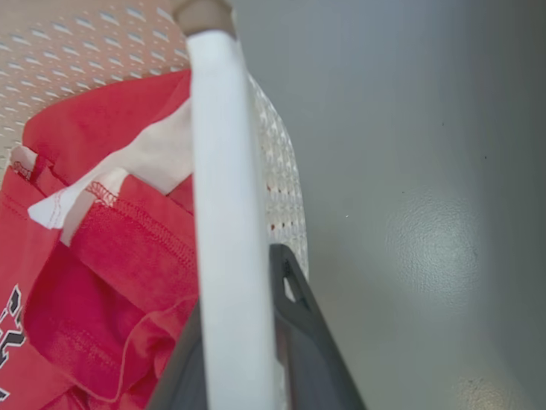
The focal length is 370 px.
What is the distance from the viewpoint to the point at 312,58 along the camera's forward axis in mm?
208

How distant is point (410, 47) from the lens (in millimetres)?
194

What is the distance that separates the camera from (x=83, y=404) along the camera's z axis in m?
0.141

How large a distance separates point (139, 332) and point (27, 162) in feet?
0.402

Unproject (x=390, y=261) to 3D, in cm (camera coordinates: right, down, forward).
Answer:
(6.0, 2.9, 19.0)

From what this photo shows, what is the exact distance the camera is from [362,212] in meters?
0.195

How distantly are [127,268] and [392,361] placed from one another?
5.48 inches

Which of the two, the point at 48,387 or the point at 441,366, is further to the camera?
the point at 441,366

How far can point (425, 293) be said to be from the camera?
0.185 m

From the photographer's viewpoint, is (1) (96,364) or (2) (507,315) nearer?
(1) (96,364)

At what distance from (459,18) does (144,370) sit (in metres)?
0.217

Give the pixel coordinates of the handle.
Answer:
(223, 219)

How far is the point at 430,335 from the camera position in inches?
7.20

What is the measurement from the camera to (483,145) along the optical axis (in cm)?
18.3

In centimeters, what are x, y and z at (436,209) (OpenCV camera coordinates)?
(8.0, 0.2, 18.6)

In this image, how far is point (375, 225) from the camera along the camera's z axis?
0.634 ft

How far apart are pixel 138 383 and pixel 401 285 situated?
0.132 meters
